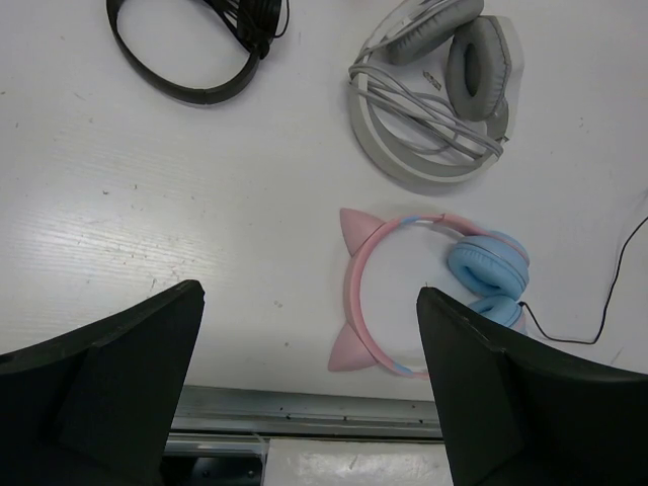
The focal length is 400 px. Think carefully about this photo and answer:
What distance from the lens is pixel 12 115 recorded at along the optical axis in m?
0.340

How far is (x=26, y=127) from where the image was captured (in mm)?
342

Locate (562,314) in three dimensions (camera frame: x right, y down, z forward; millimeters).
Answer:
(314, 89, 519)

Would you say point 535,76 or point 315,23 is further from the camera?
point 535,76

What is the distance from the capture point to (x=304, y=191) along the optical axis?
0.421 metres

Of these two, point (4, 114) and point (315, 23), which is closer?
point (4, 114)

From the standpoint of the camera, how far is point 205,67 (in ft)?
1.314

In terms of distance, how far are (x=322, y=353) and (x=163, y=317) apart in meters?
0.307

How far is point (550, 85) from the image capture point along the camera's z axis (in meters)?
0.565

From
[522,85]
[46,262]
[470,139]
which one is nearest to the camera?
[46,262]

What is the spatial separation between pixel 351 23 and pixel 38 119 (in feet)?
1.126

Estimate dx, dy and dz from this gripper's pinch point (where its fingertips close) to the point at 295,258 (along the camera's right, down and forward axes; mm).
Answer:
(-24, -4, 260)

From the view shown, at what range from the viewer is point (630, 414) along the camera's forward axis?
0.050 meters

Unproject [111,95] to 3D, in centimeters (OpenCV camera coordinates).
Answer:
(-19.9, -14.1, 36.9)

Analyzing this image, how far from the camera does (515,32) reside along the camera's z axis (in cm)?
42.6

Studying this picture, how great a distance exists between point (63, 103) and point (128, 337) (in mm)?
354

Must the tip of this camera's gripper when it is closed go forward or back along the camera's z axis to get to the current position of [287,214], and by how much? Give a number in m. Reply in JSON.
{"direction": "forward", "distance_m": 0.262}

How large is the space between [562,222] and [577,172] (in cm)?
8.4

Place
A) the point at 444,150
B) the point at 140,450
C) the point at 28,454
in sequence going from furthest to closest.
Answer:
the point at 444,150 > the point at 140,450 > the point at 28,454

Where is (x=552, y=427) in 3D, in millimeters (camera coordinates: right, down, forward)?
(37, 29, 63)

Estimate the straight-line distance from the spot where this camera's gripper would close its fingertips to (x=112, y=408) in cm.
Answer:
7.6

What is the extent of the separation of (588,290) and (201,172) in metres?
0.523

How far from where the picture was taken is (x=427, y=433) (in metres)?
0.439

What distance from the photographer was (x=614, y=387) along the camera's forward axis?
0.162ft

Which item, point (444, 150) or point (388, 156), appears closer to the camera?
point (388, 156)

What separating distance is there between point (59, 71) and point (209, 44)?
0.460 feet

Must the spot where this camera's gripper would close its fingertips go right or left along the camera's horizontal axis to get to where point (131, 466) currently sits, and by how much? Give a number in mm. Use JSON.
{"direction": "left", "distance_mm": 42}
